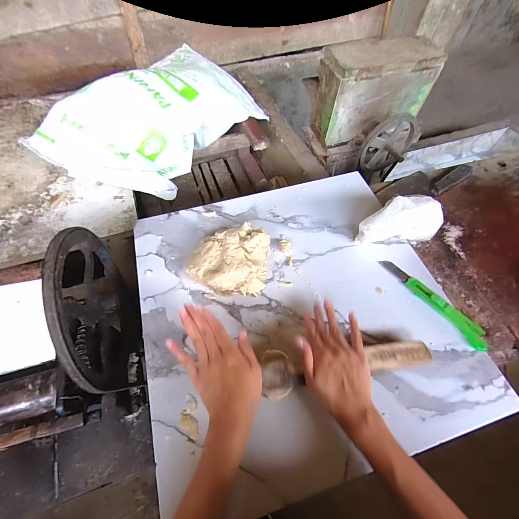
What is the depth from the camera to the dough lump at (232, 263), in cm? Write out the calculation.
Edge pixels: (185, 264), (268, 264)
Physical size across the view ~ 13.7 cm
Apparent size = 268 - 185 = 83 px
Focal length ~ 280 px
Depth = focal length * physical size / apparent size = 280 * 13.7 / 83 = 46.2 cm
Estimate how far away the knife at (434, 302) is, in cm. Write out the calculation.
Edge pixels: (387, 260), (487, 350)
Physical size across the view ~ 22.5 cm
Apparent size = sqrt((487 - 387)**2 + (350 - 260)**2) = 135 px
Depth = focal length * physical size / apparent size = 280 * 22.5 / 135 = 46.7 cm
